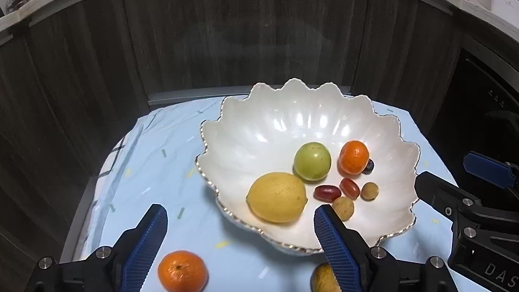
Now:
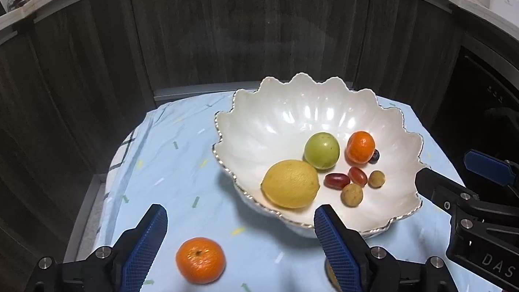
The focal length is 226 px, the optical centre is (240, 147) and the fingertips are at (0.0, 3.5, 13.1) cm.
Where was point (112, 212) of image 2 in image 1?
[99, 221]
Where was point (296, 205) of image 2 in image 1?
[282, 220]
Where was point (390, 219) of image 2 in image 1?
[380, 236]
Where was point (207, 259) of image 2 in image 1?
[187, 273]
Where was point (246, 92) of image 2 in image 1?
[235, 99]
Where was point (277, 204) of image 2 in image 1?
[262, 218]
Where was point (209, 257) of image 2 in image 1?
[189, 271]
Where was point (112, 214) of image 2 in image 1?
[98, 223]
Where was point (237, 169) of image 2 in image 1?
[222, 181]
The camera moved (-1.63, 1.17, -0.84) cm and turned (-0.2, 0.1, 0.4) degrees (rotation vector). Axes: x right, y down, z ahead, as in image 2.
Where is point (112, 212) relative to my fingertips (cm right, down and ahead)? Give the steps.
Same point in image 1: (99, 221)
Lens distortion: too large to triangulate
Depth ≈ 23.8 cm
Right of the camera ≈ -15.8 cm
Down from the camera ≈ 8.1 cm
Offset = (right, down, depth) - fingertips = (-15.8, 8.1, 23.8) - (0.0, 3.5, 13.1) = (-15.8, 4.6, 10.7) cm
Between the fingers? no
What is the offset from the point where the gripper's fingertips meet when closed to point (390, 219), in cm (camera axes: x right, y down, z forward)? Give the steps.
Same point in image 1: (380, 236)
Lens distortion: too large to triangulate
Depth ≈ 17.3 cm
Right of the camera ≈ 14.3 cm
Down from the camera ≈ 6.9 cm
Offset = (right, down, depth) - fingertips = (14.3, 6.9, 17.3) - (0.0, 3.5, 13.1) = (14.3, 3.4, 4.2) cm
Between the fingers? no
